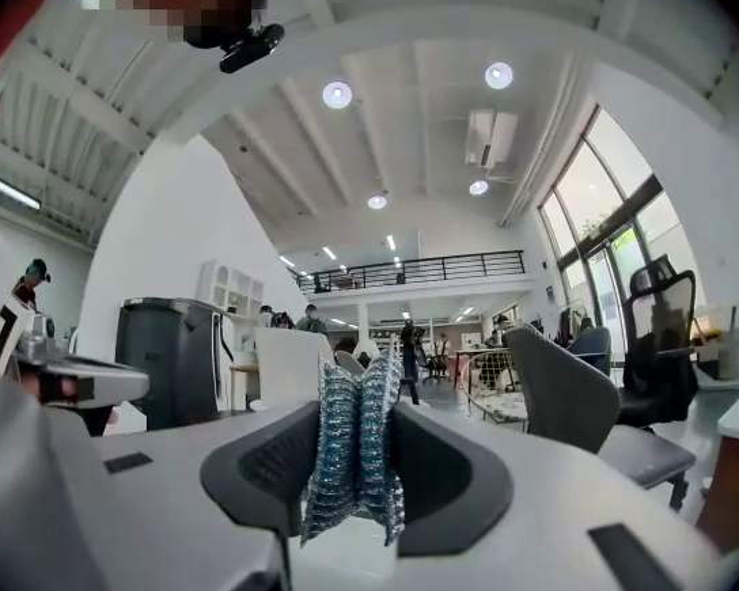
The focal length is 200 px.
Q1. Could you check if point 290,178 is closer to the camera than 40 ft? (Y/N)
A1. Y.

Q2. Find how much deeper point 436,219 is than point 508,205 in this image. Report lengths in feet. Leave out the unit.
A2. 3.3

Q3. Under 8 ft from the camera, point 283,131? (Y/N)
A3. N.

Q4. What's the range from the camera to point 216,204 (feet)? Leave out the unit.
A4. 7.8

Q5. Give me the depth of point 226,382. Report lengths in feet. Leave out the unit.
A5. 3.6

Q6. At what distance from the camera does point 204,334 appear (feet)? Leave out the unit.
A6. 3.3

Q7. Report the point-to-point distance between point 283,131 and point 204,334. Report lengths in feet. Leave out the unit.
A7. 17.3

